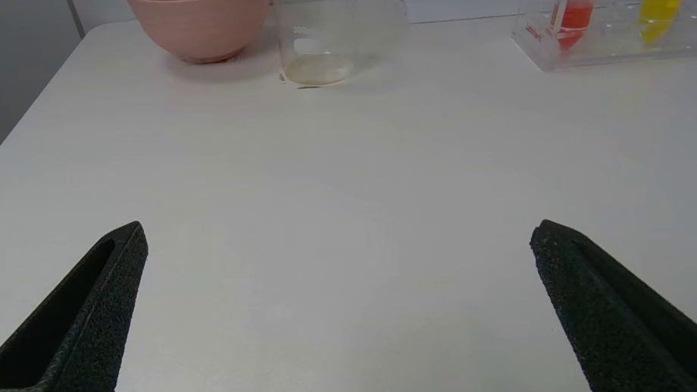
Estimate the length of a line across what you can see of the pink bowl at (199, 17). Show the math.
Physical size ≈ 12.0 cm
Opposite edges: (140, 22), (264, 22)
Apparent size = 264 - 140 = 124 px
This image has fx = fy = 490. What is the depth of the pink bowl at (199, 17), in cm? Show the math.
Distance from the camera = focal length * physical size / apparent size = 490 * 12.0 / 124 = 47.4 cm
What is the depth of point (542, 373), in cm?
22.8
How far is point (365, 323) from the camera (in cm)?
25.8
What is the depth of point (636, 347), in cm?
8.2
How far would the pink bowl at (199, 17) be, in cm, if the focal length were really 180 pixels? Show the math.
Distance from the camera = focal length * physical size / apparent size = 180 * 12.0 / 124 = 17.4 cm
